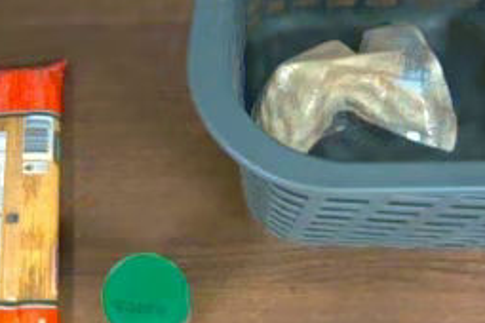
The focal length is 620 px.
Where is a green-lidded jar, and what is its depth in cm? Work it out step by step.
Pixel: (145, 289)
Opposite edges: (103, 301), (191, 301)
Apparent size = 191 − 103 = 88 px
Physical size ≈ 6.5 cm
Depth = focal length × physical size ÷ apparent size = 620 × 6.5 ÷ 88 = 45.8 cm
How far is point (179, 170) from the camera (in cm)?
58.2
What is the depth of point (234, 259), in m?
0.548
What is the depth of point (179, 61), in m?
0.623
